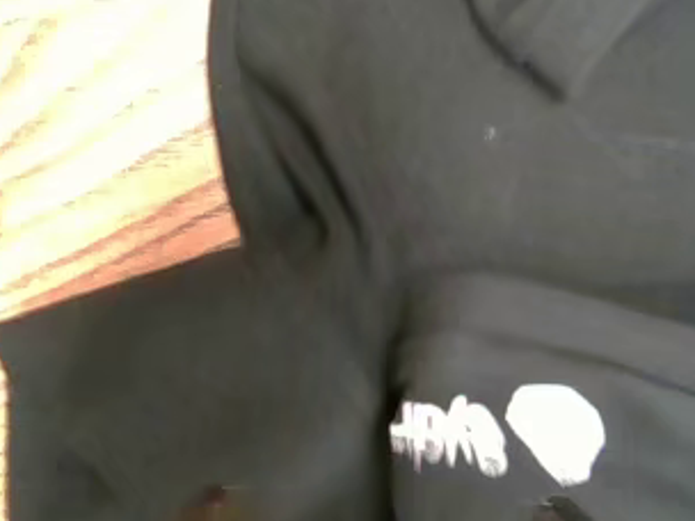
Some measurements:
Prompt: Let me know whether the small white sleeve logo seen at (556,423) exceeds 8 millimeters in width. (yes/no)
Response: Yes

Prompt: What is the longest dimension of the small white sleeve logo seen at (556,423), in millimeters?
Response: Best guess, 26 millimeters.

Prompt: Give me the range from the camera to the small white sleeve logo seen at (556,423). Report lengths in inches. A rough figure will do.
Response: Roughly 7 inches from the viewpoint.

